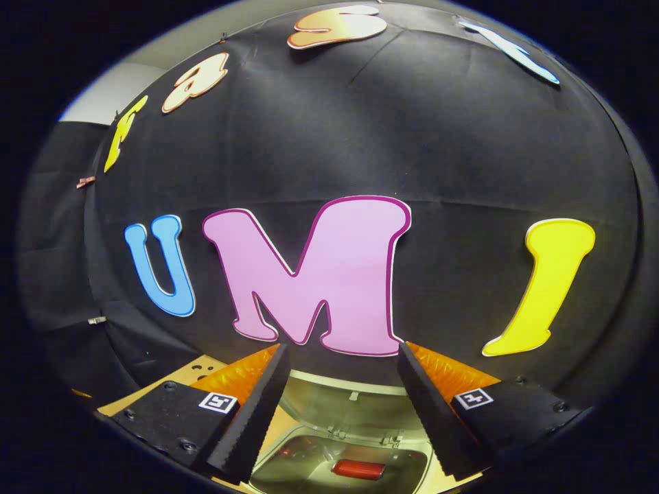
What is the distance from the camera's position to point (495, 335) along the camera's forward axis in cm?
25.4

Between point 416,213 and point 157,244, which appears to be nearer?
point 416,213

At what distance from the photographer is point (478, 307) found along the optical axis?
253 mm

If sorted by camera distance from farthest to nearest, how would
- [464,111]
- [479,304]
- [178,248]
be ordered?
[178,248] > [479,304] > [464,111]

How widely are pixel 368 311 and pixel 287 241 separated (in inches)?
6.47

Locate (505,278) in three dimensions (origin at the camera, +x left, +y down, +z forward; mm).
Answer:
(-240, 46, 228)

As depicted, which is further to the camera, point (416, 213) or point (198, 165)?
point (198, 165)

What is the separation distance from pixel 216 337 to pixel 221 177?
0.444 metres

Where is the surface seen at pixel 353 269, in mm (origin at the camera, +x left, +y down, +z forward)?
(-32, 35, 293)

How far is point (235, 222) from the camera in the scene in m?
0.337

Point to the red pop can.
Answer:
(357, 468)

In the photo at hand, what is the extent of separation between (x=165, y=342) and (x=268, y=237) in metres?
0.810

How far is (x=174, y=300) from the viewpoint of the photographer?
0.475 m

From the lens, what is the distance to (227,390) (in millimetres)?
76

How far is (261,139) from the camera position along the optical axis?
292 mm

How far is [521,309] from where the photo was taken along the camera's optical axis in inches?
8.85

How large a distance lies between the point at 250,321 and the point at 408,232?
34.8 cm

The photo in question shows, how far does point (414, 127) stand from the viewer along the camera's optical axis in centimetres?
22.3
